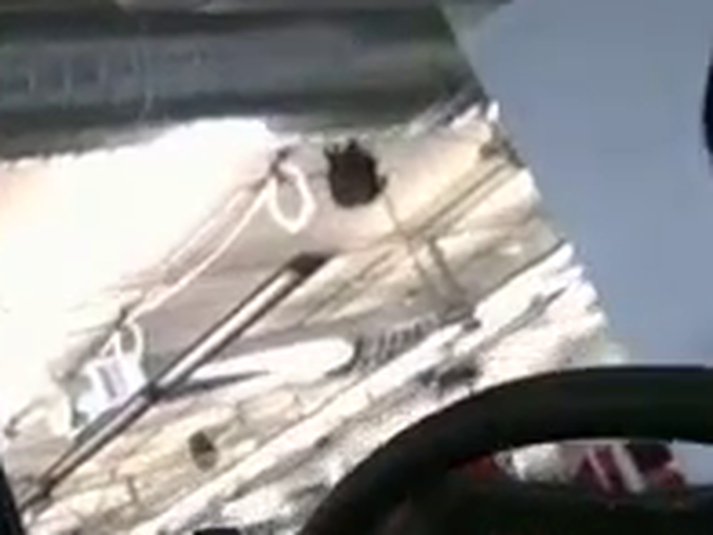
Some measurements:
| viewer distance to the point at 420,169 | 5.07 m |
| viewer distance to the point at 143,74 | 3.51 m |
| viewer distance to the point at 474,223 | 5.43 m |
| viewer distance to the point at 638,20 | 3.10 m |
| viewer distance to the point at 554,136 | 3.30 m |
